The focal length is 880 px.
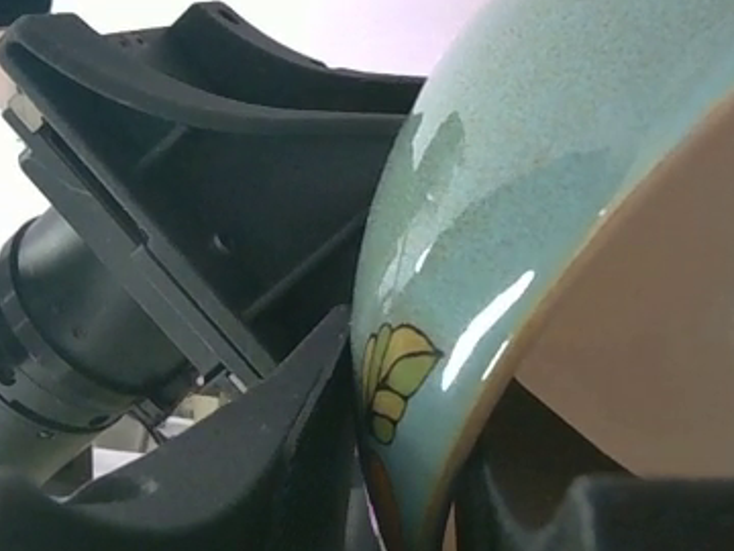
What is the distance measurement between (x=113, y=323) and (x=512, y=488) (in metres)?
0.168

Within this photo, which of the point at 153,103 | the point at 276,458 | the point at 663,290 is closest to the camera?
the point at 276,458

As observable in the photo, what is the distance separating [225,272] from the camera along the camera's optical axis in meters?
0.188

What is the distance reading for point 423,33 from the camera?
608mm

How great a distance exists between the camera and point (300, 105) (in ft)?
0.824

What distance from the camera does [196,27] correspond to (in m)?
0.261

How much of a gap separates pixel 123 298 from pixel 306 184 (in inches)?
2.50

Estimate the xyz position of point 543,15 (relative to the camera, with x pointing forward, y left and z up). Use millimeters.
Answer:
(92, -19, 28)

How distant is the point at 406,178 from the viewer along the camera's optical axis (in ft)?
0.339

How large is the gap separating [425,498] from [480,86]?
44 mm

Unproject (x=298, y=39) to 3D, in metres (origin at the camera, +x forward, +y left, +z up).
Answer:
(0.629, 0.049, 0.171)

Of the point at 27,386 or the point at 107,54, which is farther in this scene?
the point at 27,386

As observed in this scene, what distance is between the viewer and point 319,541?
0.090m

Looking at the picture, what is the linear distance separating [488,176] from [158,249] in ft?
0.364

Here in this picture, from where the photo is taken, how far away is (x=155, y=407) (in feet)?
0.821

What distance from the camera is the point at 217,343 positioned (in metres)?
0.185

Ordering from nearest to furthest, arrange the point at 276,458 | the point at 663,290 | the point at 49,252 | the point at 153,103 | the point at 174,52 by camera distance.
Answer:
the point at 276,458 → the point at 663,290 → the point at 153,103 → the point at 49,252 → the point at 174,52

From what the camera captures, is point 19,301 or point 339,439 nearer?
point 339,439

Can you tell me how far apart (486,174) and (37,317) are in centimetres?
17.3

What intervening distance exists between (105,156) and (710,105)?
0.139 meters

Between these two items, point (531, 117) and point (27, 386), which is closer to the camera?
point (531, 117)

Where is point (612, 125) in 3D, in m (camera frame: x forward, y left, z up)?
(0.076, -0.022, 0.013)

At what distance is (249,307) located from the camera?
0.186 m
